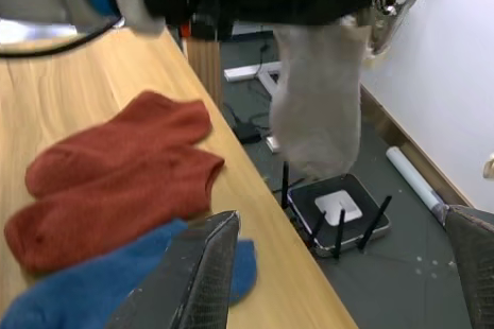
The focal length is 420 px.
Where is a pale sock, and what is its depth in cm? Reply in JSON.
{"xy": [320, 48], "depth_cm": 26.3}
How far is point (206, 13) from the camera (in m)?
0.22
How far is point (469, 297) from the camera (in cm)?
9.4
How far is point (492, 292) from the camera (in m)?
0.08
